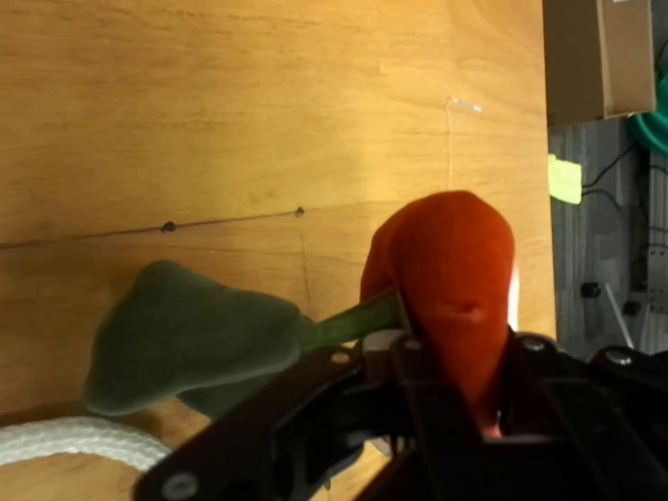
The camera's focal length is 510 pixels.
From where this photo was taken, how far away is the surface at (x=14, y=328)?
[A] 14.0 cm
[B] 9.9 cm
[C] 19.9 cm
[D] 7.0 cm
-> [C] 19.9 cm
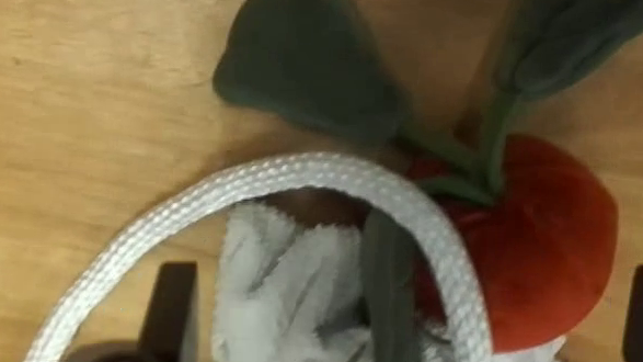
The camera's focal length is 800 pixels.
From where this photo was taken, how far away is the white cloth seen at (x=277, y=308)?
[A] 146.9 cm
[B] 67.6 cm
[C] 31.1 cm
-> [C] 31.1 cm
